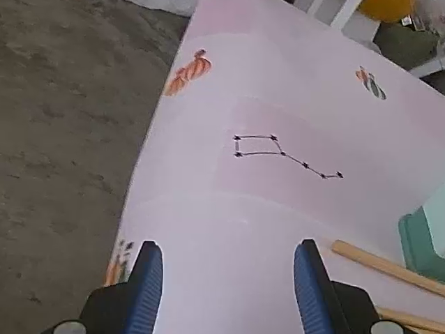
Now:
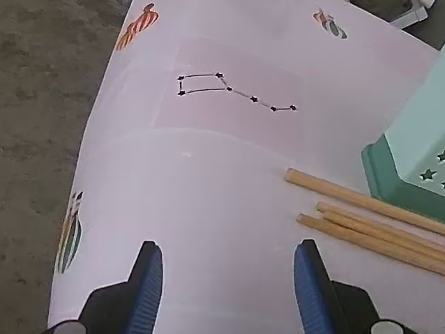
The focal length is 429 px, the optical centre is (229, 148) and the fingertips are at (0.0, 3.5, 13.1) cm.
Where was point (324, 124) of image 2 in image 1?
[367, 194]
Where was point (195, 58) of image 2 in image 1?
[250, 118]
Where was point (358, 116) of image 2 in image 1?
[397, 185]
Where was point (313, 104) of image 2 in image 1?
[357, 172]
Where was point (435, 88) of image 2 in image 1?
out of view
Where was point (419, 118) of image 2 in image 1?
out of view
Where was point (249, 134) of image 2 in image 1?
[300, 203]
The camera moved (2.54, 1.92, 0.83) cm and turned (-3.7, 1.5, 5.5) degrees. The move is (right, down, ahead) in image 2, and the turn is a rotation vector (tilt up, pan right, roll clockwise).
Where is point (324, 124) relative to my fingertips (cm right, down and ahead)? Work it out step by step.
Match in image 1: (367, 194)
Lens distortion: too large to triangulate
Depth by eye ≈ 27.5 cm
Right of the camera = (x - centre x) * depth / focal length = (324 - 229) * 27.5 / 429 = 6.1 cm
Down from the camera = (y - centre y) * depth / focal length = (124 - 148) * 27.5 / 429 = -1.5 cm
From the fingertips = (right, down, depth) - fingertips = (6.1, -1.5, 27.5) - (0.0, 3.5, 13.1) = (6.1, -5.0, 14.4) cm
If I closed now, would that point be between the fingertips? no
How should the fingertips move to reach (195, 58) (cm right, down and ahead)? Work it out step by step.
Match in image 1: (250, 118)
Lens distortion: small
Without the rotation = (250, 118) rotated by (3.7, -1.5, -5.5) degrees = (235, 89)
Parallax in x = 235 - 195 = 40 px
Pixels from centre = 235 - 229 = 6 px
Depth = (focal length * move right - pixels from centre * move ahead) / parallax = (429 * 2.54 - 6 * 0.83) / 40 = (1089.66 - 4.98) / 40 = 1084.68 / 40 = 27.1 cm
Right of the camera = (x - centre x) * depth / focal length = (195 - 229) * 27.1 / 429 = -2.1 cm
Down from the camera = (y - centre y) * depth / focal length = (58 - 148) * 27.1 / 429 = -5.7 cm
From the fingertips = (right, down, depth) - fingertips = (-2.1, -5.7, 27.1) - (0.0, 3.5, 13.1) = (-2.1, -9.2, 14.0) cm
If I closed now, would that point be between the fingertips? no
